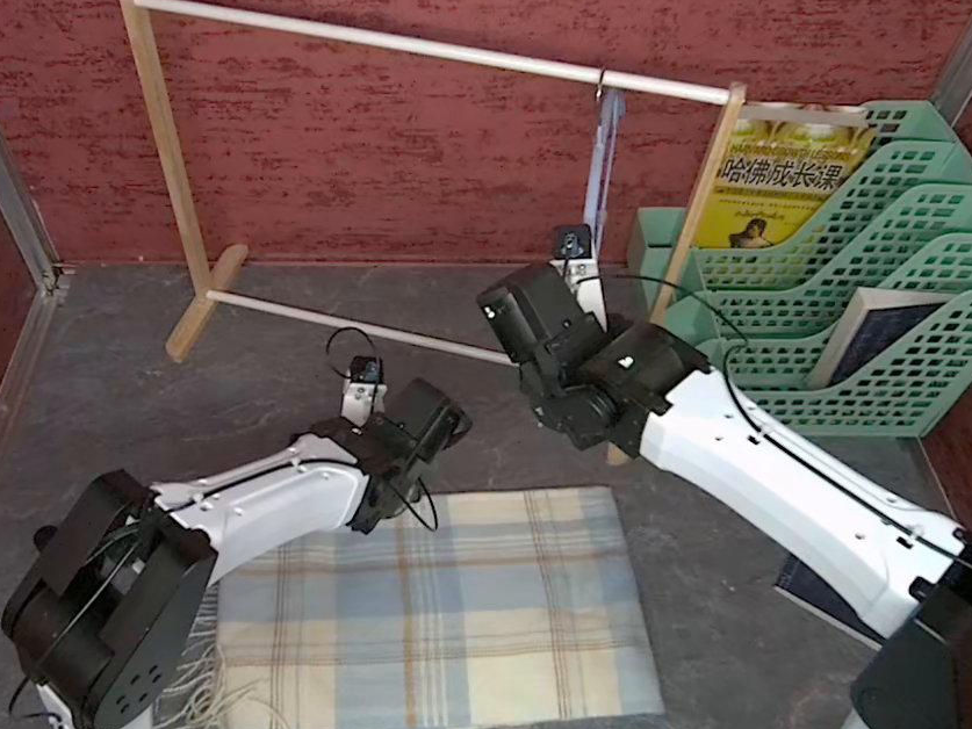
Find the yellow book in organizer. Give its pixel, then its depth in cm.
(753, 203), 111.3 cm
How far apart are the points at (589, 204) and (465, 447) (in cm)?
38.3
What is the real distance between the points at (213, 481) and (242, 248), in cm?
73.2
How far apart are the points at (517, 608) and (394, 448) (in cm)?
27.7
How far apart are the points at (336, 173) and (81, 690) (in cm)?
79.9
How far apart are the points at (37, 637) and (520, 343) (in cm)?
37.2
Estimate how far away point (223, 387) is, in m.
1.100
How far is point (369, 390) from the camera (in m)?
0.844
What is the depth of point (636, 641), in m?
0.875
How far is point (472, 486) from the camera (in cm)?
100.2
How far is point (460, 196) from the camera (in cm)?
117.0
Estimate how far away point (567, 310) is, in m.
0.615
